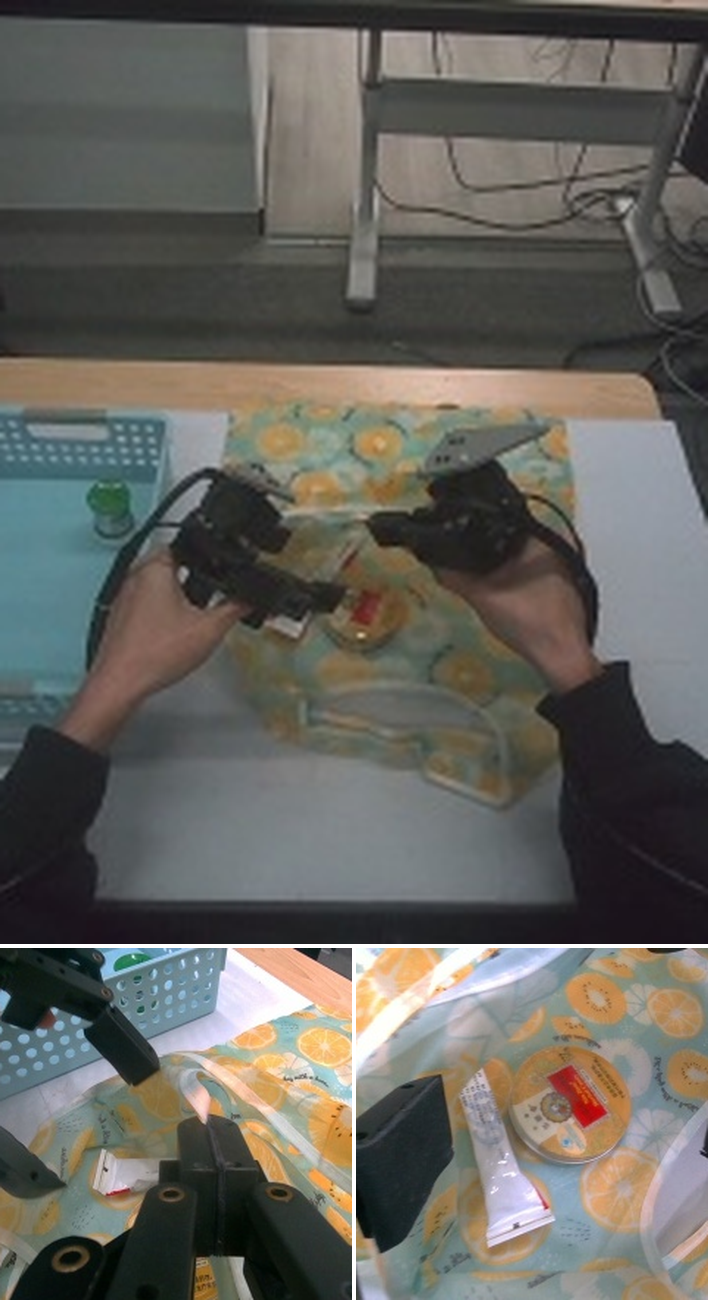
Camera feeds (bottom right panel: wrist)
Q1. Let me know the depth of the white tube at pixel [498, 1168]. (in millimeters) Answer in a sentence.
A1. The z-distance from the camera to the white tube at pixel [498, 1168] is 166 millimeters.

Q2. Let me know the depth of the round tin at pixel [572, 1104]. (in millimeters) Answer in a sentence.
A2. The z-distance from the camera to the round tin at pixel [572, 1104] is 178 millimeters.

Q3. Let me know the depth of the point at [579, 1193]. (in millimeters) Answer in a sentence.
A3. The z-distance from the camera to the point at [579, 1193] is 183 millimeters.

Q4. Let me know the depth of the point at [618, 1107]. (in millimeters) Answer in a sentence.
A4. The z-distance from the camera to the point at [618, 1107] is 181 millimeters.

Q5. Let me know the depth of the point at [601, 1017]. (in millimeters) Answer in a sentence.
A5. The z-distance from the camera to the point at [601, 1017] is 234 millimeters.

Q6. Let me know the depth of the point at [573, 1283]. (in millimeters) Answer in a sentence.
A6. The z-distance from the camera to the point at [573, 1283] is 137 millimeters.

